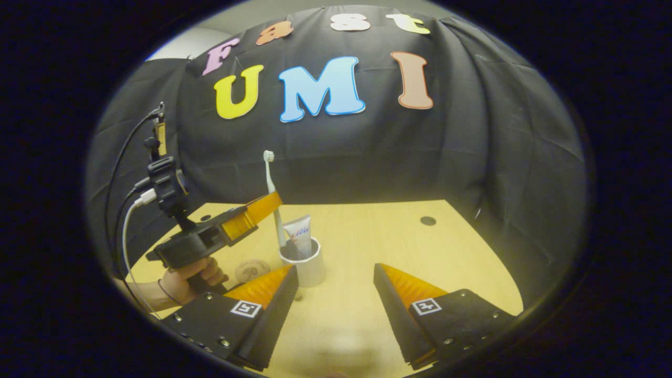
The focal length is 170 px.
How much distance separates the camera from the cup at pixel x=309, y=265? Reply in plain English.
In camera coordinates, the cup at pixel x=309, y=265 has a depth of 0.252m.
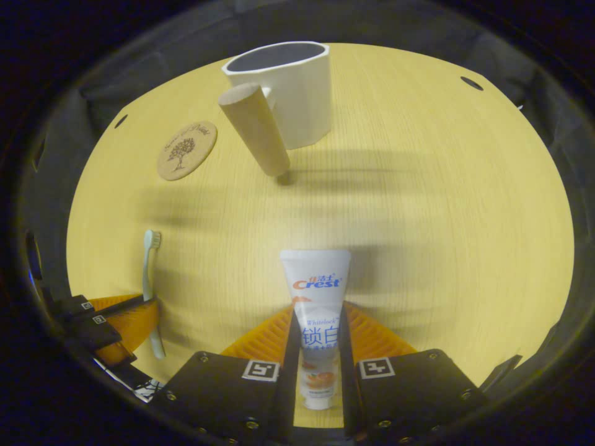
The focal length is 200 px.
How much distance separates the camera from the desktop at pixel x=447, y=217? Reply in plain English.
In camera coordinates, the desktop at pixel x=447, y=217 has a depth of 0.133m.
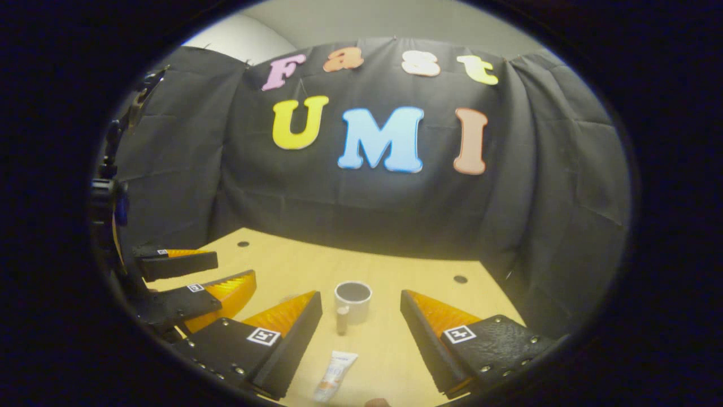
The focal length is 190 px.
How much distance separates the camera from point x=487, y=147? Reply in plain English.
In camera coordinates, point x=487, y=147 has a depth of 0.587m.
